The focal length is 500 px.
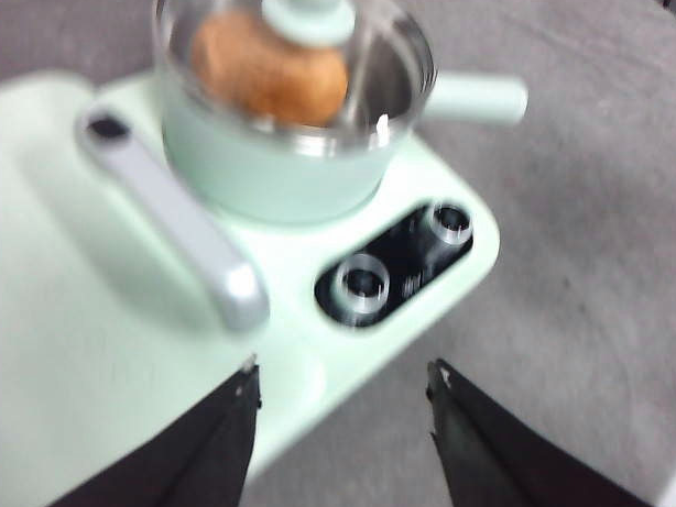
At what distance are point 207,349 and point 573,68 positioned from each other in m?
0.54

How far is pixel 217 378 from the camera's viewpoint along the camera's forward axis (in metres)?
0.24

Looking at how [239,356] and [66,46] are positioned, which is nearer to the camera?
[239,356]

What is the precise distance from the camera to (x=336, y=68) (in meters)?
0.29

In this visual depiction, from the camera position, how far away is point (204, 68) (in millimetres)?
282

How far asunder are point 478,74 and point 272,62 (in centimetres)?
32.3

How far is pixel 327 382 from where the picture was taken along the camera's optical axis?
0.906ft

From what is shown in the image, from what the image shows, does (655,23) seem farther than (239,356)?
Yes

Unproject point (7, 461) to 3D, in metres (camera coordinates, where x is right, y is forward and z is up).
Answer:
(-0.134, 0.203, -0.084)

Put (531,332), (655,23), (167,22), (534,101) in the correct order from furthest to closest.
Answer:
(655,23), (534,101), (531,332), (167,22)

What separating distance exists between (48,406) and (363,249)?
0.19 meters

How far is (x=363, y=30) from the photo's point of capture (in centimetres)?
33.0

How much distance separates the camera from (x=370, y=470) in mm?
317

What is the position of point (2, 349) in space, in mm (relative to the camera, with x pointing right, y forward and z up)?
(-147, 222, -42)

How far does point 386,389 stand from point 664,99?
51.1 centimetres

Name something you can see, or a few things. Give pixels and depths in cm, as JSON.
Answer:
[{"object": "potato", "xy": [269, 68], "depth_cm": 27.7}]

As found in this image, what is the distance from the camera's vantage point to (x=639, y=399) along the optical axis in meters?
0.39

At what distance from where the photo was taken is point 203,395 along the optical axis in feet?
0.76
